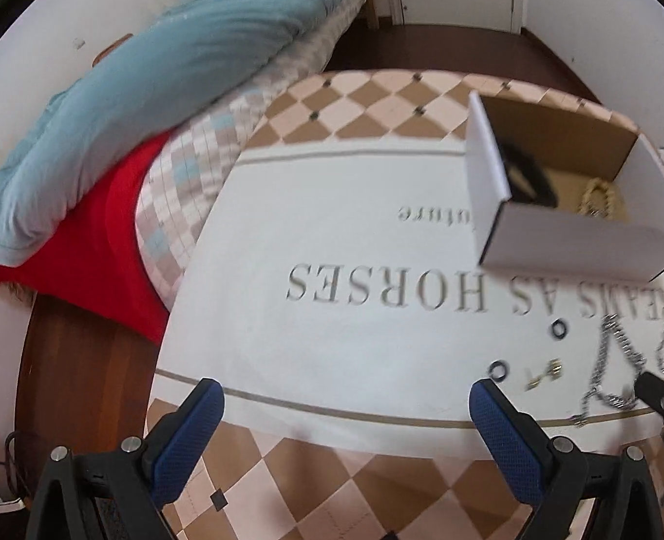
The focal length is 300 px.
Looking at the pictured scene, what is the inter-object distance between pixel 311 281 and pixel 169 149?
0.250 m

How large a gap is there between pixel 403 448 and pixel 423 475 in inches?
0.87

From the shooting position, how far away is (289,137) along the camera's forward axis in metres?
0.314

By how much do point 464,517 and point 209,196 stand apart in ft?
1.186

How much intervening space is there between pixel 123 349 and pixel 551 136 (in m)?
1.123

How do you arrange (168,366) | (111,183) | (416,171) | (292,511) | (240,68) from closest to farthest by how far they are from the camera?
(292,511)
(168,366)
(416,171)
(111,183)
(240,68)

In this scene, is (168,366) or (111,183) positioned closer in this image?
(168,366)

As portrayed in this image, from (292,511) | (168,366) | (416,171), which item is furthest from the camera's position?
(416,171)

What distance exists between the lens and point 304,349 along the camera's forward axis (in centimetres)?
19.6

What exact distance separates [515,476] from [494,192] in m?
0.140

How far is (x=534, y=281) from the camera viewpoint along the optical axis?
179 millimetres

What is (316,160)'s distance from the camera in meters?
0.282

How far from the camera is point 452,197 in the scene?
0.228 m

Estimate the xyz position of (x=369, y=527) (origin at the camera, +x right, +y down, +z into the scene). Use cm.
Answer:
(2.1, 15.5, 13.1)

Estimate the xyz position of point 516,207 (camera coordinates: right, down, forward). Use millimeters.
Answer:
(97, -35, 134)

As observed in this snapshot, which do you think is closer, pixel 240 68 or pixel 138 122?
pixel 138 122

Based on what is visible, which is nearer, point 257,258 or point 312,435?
point 312,435

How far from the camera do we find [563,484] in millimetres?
41

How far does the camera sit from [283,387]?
187mm

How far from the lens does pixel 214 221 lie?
27.7 cm

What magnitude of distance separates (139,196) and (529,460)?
1.202ft

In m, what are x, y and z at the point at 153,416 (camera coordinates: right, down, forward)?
(-0.152, 0.118, 0.195)

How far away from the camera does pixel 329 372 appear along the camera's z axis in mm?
185
